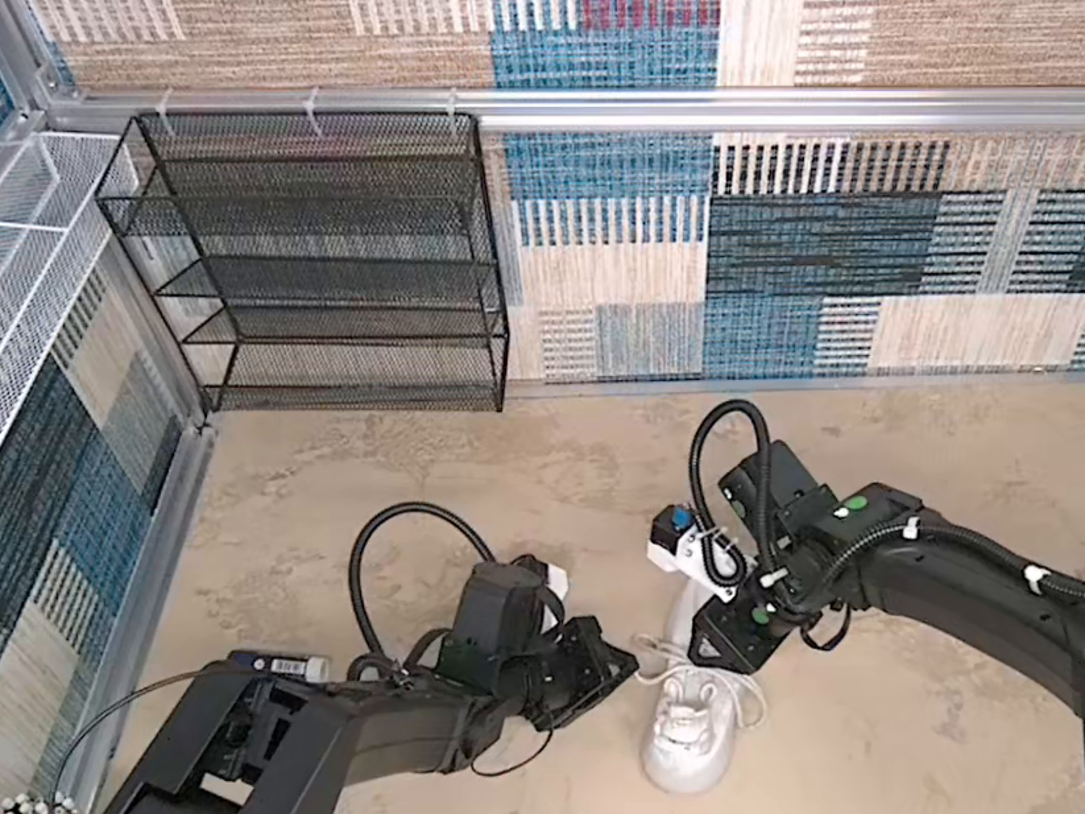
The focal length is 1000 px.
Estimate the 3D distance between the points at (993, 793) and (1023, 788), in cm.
2.9
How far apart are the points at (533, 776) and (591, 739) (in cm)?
6.3
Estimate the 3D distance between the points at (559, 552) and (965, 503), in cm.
44.9
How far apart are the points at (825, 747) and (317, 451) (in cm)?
66.5
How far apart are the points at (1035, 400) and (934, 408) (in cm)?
13.0
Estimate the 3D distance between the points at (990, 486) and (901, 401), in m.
0.15
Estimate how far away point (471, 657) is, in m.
0.77
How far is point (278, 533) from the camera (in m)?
1.11
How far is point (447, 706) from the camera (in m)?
0.68
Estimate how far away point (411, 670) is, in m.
0.74
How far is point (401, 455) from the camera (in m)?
1.17
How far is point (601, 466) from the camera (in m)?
1.15
